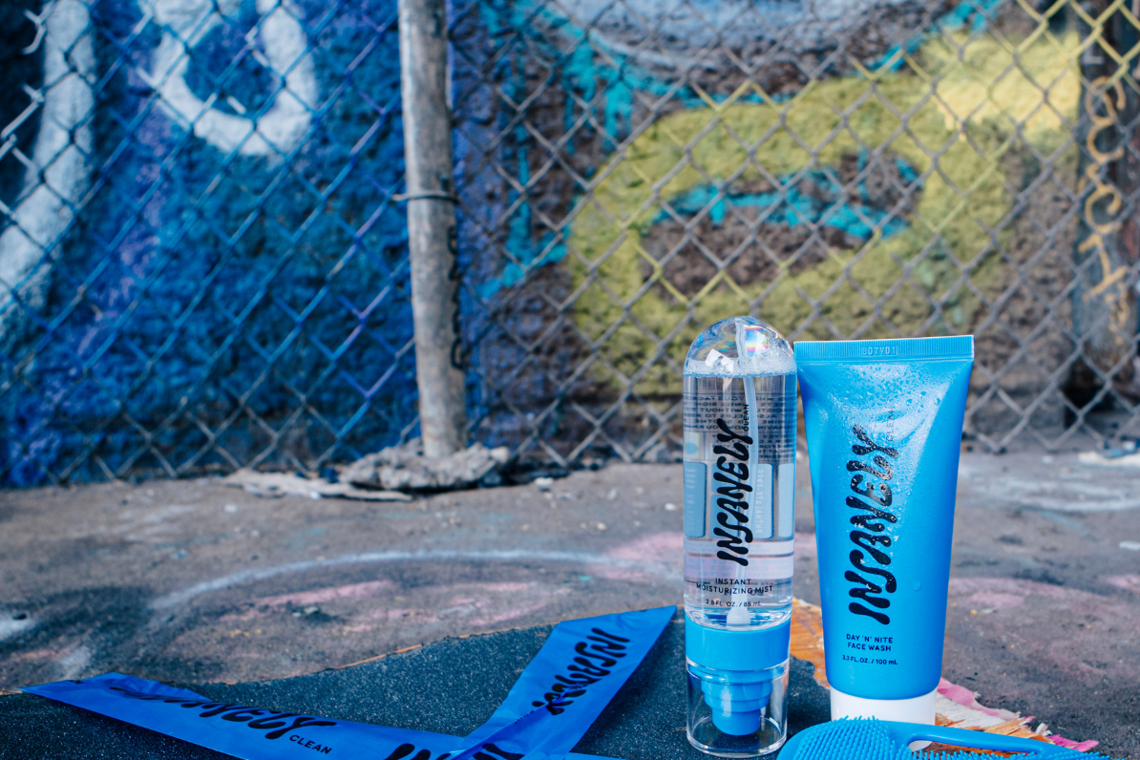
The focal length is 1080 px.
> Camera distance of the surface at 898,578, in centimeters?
38.3cm
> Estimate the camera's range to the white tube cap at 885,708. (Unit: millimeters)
391mm
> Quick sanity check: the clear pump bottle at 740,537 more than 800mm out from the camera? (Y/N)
N
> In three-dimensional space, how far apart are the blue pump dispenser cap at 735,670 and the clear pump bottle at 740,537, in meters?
0.049m
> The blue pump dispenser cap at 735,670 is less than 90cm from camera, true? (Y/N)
Y
